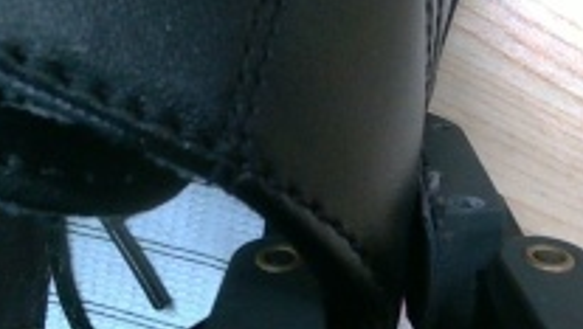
The 3D distance between point (483, 189) and point (415, 49) comes to 2.1 centimeters.
Between point (483, 189) and point (1, 125), the one closer to the camera is point (1, 125).
The distance between the lens and point (547, 122) is 12.2 centimeters.
distance from point (314, 198) to point (454, 229) is roughly 2.3 centimeters
